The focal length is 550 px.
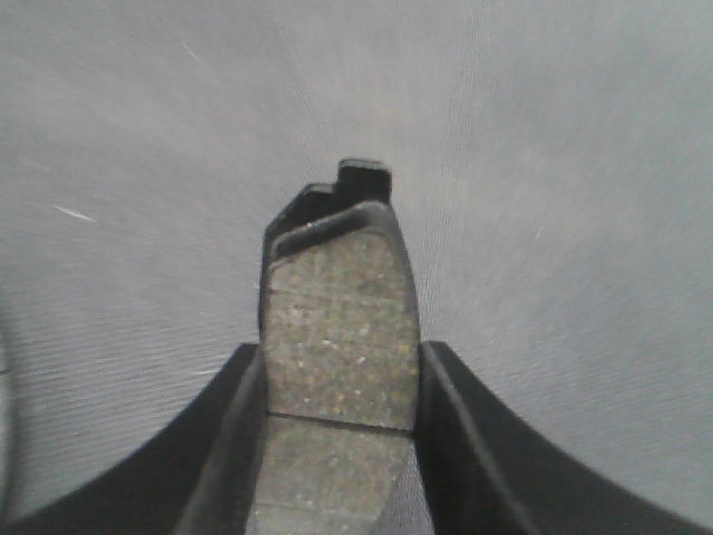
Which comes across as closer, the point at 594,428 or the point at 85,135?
the point at 85,135

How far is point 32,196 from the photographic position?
0.731 feet

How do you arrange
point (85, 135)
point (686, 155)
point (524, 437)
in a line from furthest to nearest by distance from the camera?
1. point (686, 155)
2. point (85, 135)
3. point (524, 437)

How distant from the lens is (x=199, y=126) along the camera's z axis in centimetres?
24.4

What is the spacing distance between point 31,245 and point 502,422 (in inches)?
7.89

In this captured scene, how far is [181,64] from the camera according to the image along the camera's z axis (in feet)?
0.812

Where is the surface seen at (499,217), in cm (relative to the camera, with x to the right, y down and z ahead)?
(7.8, -1.3, 27.3)

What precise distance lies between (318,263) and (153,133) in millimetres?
153

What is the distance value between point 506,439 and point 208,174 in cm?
18.9

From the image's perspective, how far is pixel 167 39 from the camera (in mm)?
248

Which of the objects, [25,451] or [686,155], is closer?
[25,451]

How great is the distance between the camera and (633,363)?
277mm

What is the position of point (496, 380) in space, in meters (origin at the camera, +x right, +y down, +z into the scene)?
(0.072, 0.064, 0.258)

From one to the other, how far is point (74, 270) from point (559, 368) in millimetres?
223

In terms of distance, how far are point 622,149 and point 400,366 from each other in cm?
24.2

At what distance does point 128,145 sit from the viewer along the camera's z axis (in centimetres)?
23.5

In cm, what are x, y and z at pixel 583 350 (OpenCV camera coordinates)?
(11.8, 5.2, 27.2)

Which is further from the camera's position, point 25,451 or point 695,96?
point 695,96

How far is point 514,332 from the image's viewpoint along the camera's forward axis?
26.5 centimetres

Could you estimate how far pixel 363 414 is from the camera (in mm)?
115

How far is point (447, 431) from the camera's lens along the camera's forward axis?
9.6 cm

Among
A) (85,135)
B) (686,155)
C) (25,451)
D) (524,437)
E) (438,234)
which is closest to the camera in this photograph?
(524,437)

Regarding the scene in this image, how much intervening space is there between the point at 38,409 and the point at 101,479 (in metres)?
0.162
